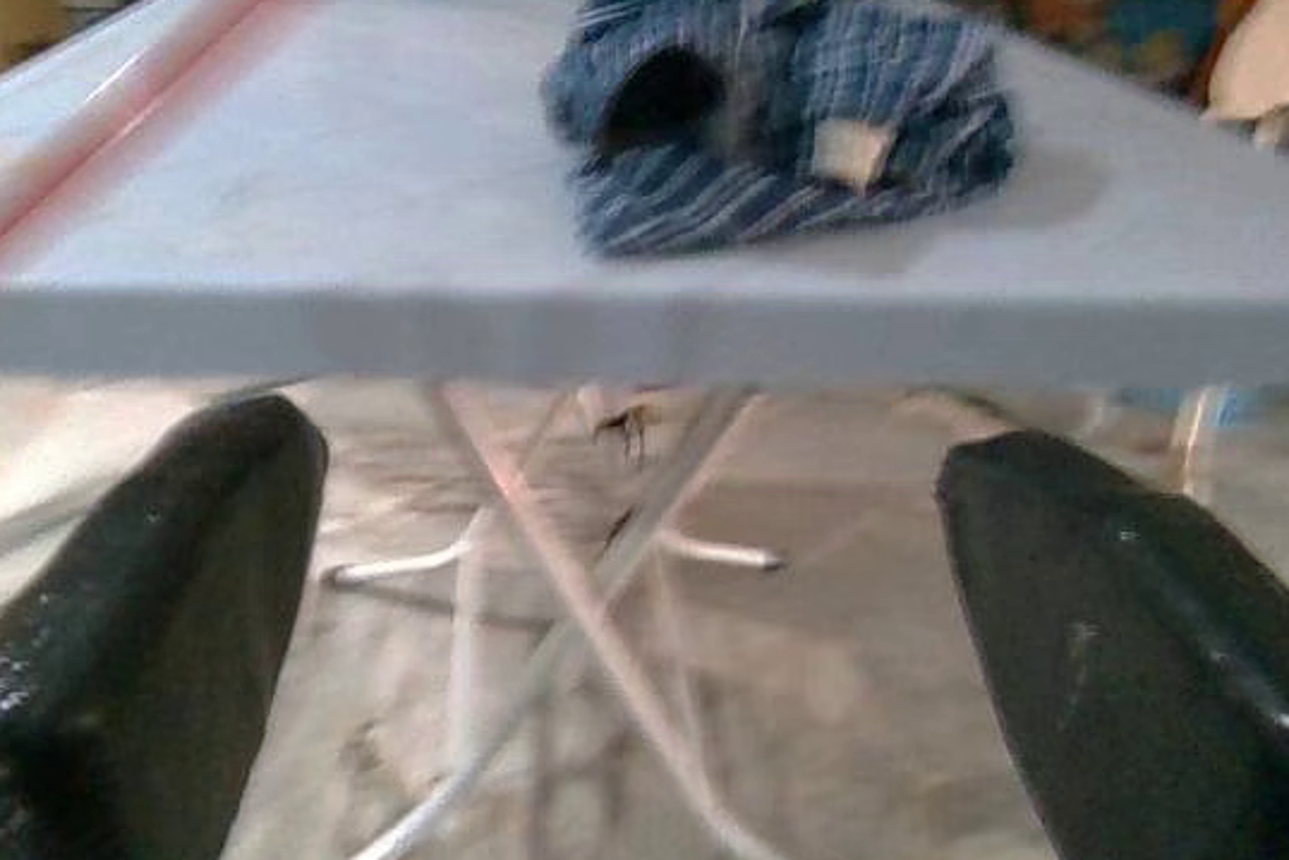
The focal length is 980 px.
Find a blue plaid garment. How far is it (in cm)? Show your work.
Location: (698, 80)
Edge pixels: (549, 110), (989, 41)
Apparent span = √((989 − 549)² + (110 − 41)²) = 445 px
Actual span ≈ 17.7 cm
Distance = focal length × actual span / apparent span = 980 × 17.7 / 445 = 39.0 cm
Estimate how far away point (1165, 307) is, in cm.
36.5
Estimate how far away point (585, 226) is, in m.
0.367
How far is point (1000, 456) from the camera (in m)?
0.092
